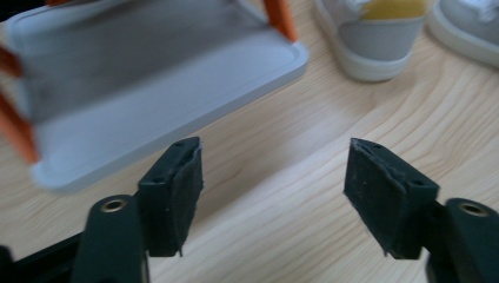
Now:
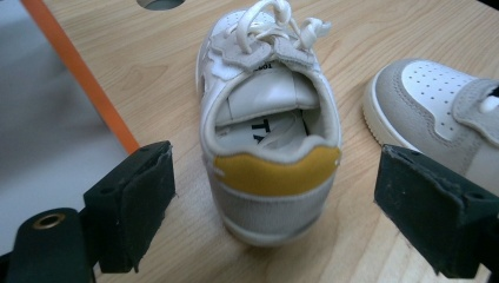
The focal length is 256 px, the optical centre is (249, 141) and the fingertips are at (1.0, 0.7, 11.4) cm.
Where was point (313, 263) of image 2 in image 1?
[402, 93]
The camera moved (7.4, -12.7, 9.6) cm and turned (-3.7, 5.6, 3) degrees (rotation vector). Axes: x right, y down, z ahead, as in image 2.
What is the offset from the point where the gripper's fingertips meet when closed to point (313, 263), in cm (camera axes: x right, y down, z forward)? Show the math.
In image 1: (402, 93)
Lens distortion: small
With the camera's turn undone = (402, 93) rotated by (3.7, -5.6, -3) degrees = (369, 71)
Parallax in y = 71 − 263 = -192 px
Pixels from centre = 71 − 141 = -70 px
Depth = (focal length × move down − pixels from centre × move ahead) / parallax = (256 × (-12.7) − (-70) × 9.6) / (-192) = (-3251.2 − (-672)) / (-192) = -2579.2 / (-192) = 13.4 cm
Right of the camera = (x − centre x) × depth / focal length = (313 − 249) × 13.4 / 256 = 3.4 cm
Down from the camera = (y − centre y) × depth / focal length = (263 − 141) × 13.4 / 256 = 6.4 cm
Offset = (right, down, depth) − fingertips = (3.4, 6.4, 13.4) − (1.0, 0.7, 11.4) = (2.4, 5.7, 2.0) cm
Between the fingers? no
